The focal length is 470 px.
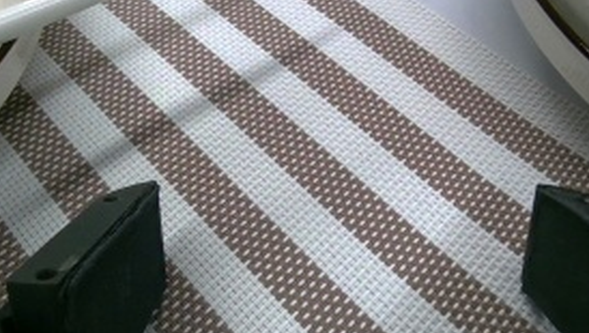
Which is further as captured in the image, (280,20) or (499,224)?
(280,20)

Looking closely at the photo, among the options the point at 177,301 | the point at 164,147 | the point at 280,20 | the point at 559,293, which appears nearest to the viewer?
the point at 559,293

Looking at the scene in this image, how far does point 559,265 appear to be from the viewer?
0.252 ft

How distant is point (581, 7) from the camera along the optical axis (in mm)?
92

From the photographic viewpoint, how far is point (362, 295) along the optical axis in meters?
0.098

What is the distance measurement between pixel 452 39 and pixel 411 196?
55 millimetres

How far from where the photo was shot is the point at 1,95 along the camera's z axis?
99 mm

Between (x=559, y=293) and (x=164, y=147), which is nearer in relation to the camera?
(x=559, y=293)

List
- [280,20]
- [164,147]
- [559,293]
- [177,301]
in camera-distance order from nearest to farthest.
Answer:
[559,293], [177,301], [164,147], [280,20]

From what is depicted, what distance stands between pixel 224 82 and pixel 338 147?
0.120 ft

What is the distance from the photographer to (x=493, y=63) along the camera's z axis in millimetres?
131

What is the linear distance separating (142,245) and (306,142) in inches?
2.05

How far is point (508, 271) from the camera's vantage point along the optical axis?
0.100 meters

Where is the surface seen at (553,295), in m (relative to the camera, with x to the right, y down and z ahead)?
(0.045, 0.022, 0.079)

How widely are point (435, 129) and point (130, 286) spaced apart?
0.271ft

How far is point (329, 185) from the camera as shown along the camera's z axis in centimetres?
11.1

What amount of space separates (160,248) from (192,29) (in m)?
0.076

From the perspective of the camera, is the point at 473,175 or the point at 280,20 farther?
the point at 280,20

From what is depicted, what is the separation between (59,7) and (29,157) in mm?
43

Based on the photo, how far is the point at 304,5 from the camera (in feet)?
0.472

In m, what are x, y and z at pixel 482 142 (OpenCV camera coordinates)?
(0.048, -0.006, 0.118)

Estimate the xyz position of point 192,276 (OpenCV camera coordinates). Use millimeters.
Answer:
(-22, 24, 100)

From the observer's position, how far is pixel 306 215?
0.107 metres
